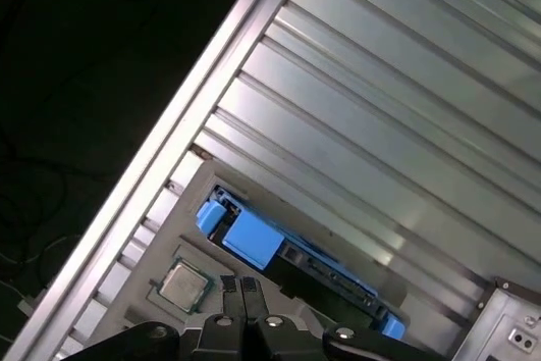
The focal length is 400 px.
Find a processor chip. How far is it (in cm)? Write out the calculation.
Pixel: (184, 287)
Edge pixels: (166, 274), (201, 297)
Size in the image = √((201 − 166)² + (297 − 274)²) = 42 px
Actual size ≈ 3.6 cm
Distance = focal length × actual size / size in the image = 400 × 3.6 / 42 = 34.3 cm
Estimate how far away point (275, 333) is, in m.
0.105
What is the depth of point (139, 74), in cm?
120.2
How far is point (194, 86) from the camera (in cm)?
37.0
